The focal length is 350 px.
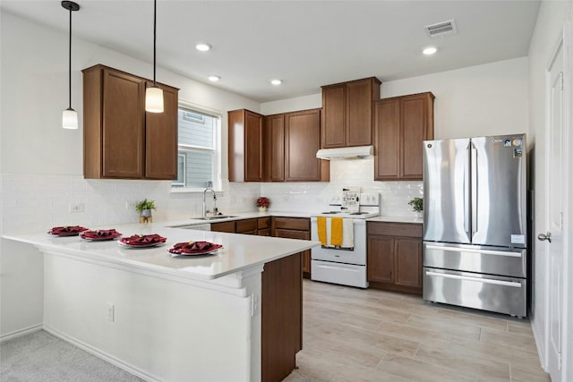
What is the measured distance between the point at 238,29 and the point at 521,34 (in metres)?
2.76

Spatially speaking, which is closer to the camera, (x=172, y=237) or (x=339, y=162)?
(x=172, y=237)

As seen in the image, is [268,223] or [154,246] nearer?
[154,246]

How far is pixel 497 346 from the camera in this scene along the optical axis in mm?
2777

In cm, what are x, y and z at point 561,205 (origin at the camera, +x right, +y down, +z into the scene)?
(154, 8, 193)

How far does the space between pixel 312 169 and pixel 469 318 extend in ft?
9.14

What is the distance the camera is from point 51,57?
321cm

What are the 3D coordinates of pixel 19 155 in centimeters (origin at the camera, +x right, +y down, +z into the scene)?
(-230, -31, 297)

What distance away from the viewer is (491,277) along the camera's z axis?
343 centimetres

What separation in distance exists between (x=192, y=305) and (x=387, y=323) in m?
2.00

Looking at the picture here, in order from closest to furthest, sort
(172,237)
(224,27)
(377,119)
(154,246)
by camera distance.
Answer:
(154,246) → (172,237) → (224,27) → (377,119)

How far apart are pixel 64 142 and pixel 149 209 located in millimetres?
1062

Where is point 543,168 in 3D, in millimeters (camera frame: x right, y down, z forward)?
(1986, -173, 2672)

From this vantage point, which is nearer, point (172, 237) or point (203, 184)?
point (172, 237)

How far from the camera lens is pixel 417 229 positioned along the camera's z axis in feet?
13.2

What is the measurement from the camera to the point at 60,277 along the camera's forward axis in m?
2.91

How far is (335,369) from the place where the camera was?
243 centimetres

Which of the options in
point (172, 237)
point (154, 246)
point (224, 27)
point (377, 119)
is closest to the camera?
point (154, 246)

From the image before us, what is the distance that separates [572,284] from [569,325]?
0.21 meters

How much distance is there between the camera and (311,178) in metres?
5.22

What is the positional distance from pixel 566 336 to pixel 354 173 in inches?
141

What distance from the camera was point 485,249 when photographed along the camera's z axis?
3.45 metres

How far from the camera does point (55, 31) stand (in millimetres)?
3229
